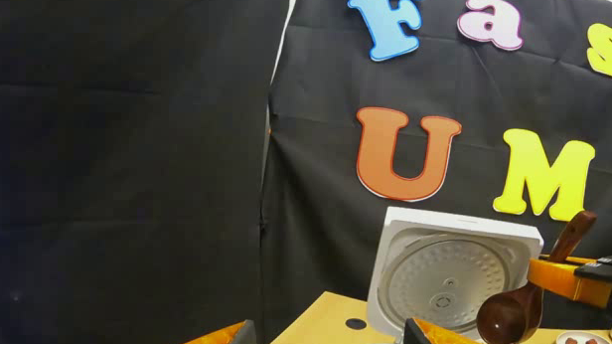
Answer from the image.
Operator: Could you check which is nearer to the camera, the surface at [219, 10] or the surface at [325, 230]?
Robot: surface at [219, 10]
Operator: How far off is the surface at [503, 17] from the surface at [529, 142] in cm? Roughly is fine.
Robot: 49
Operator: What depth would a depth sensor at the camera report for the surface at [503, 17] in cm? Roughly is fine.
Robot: 79
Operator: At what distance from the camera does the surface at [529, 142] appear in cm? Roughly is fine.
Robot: 79
